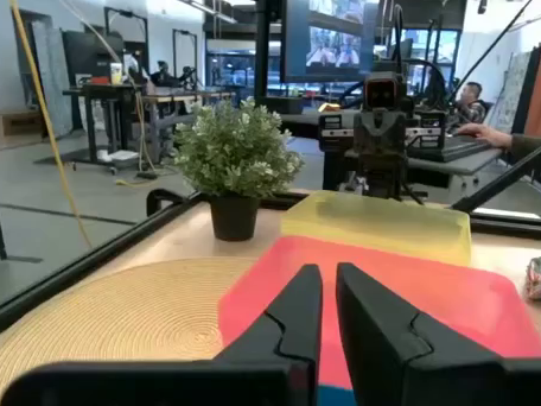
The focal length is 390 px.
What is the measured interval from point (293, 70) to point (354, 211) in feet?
2.19

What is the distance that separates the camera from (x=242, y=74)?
4.50m

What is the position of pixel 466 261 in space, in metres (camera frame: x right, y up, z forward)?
(0.240, -0.072, 0.454)

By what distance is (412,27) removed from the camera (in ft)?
13.68

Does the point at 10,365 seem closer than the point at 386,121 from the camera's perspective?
Yes

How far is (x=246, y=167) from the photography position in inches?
21.02

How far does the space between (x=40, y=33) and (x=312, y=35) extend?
4.45 m

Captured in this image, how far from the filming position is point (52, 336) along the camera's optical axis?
37.5 centimetres

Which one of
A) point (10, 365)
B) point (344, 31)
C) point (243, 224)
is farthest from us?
point (344, 31)

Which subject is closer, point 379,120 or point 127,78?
point 379,120

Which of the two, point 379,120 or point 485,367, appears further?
point 379,120

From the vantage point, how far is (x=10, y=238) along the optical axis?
8.140ft

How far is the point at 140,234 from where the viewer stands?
0.60m

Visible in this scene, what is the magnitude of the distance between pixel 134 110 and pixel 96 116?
1.812 feet

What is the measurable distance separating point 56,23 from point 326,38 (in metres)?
4.59

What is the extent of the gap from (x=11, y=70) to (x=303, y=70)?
5.01 m

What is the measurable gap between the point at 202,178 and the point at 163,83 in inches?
167.22

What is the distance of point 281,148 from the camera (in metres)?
0.56

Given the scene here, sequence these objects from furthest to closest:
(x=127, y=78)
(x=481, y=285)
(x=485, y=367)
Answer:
(x=127, y=78) → (x=481, y=285) → (x=485, y=367)

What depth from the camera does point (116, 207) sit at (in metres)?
3.06

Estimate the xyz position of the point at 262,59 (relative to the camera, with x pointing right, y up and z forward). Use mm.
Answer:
(-23, 473, 1279)

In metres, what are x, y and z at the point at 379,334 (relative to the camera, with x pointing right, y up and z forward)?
(0.020, -0.024, 0.069)

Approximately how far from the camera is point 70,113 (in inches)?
189.85
